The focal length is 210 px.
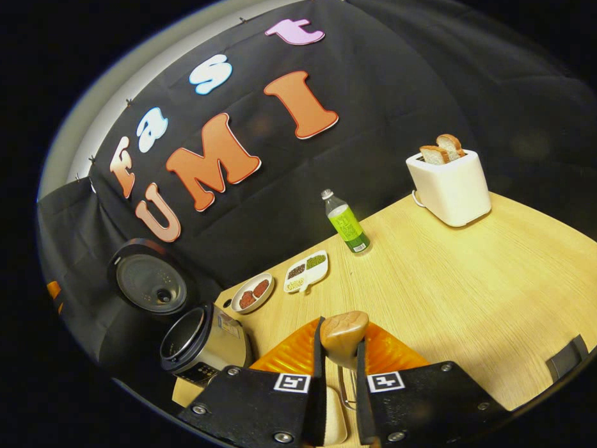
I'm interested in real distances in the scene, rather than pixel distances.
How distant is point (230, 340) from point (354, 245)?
36.9 cm

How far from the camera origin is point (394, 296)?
296mm

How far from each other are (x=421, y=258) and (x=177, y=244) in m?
0.975

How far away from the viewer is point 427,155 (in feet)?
1.127

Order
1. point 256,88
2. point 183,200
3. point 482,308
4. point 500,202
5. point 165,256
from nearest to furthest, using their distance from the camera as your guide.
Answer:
point 482,308 < point 500,202 < point 165,256 < point 256,88 < point 183,200

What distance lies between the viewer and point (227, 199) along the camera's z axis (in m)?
0.726

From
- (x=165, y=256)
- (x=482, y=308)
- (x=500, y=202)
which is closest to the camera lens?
(x=482, y=308)

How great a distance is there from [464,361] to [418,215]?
42.4 centimetres

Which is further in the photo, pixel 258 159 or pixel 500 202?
pixel 258 159

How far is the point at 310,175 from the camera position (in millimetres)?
651

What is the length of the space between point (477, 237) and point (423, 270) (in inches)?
4.93

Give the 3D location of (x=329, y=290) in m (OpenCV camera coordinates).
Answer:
(0.065, 0.171, 0.435)

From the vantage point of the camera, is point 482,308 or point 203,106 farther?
point 203,106

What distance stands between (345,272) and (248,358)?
0.319 m

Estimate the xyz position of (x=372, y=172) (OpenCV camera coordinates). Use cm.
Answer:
(23.5, -19.3, 61.4)

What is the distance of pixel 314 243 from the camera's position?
75.3cm

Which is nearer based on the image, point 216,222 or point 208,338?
point 208,338

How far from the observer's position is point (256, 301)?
559 millimetres

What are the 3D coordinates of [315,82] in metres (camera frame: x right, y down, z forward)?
(0.025, -0.524, 0.519)

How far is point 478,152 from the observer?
19.11 inches

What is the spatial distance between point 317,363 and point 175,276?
1.513 ft

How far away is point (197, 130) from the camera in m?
0.627

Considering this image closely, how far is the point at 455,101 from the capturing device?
0.433 meters
